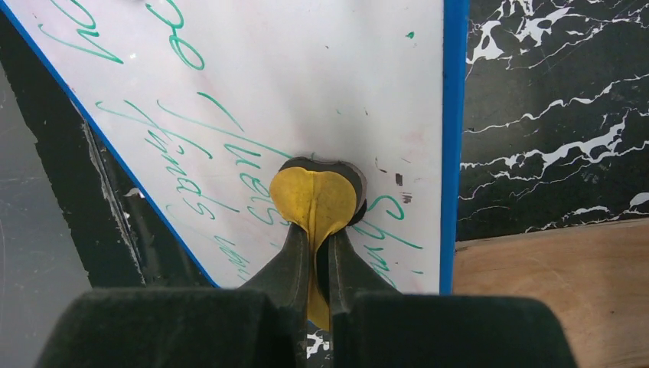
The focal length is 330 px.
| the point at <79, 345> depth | 1.2 inches |
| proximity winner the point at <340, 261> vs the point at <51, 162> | The point at <340, 261> |
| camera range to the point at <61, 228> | 12.2 inches |
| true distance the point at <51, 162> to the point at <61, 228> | 2.5 inches |
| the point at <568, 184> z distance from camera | 10.4 inches |
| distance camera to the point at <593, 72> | 9.7 inches |
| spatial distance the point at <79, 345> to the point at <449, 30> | 3.9 inches |
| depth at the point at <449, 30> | 3.5 inches |
